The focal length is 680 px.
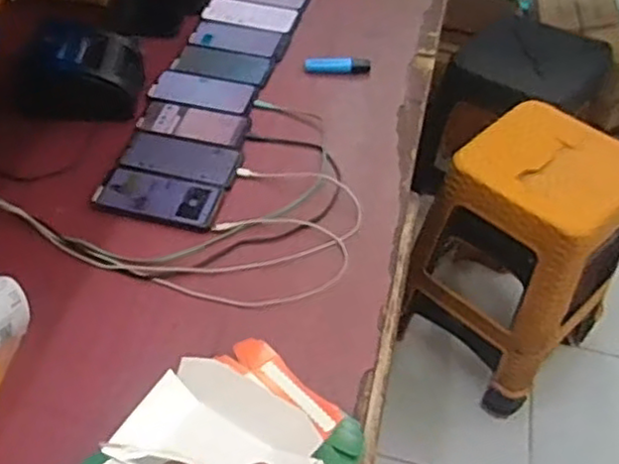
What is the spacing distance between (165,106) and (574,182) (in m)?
0.803

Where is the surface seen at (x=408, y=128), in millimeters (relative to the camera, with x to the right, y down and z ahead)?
(146, -156, 1054)

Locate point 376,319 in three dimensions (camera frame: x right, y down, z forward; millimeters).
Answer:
(76, 103, 804)

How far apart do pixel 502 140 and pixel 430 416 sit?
734 mm

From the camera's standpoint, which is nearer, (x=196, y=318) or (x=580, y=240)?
(x=196, y=318)

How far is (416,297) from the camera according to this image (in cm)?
167.1

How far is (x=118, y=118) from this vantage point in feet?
3.368

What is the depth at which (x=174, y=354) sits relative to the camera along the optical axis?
2.493ft

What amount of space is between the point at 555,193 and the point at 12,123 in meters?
0.987

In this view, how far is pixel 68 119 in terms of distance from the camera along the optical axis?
1.024m

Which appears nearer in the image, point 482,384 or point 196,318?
point 196,318

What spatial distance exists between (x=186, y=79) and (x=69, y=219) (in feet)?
1.124

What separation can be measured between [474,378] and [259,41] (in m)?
0.968

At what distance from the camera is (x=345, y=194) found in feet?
3.008

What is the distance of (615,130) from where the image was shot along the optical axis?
87.15 inches

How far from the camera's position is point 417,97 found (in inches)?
43.47

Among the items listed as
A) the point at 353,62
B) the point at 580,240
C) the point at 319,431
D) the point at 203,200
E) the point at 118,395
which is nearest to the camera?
the point at 319,431

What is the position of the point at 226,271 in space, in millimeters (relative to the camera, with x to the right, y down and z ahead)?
(-103, 48, 830)

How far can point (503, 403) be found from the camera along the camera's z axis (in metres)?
1.658

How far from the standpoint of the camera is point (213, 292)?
80.8 centimetres

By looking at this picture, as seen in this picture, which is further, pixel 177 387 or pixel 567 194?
pixel 567 194

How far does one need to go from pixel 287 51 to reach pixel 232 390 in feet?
2.237

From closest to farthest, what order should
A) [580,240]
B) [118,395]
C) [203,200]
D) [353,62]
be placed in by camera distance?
[118,395] → [203,200] → [353,62] → [580,240]
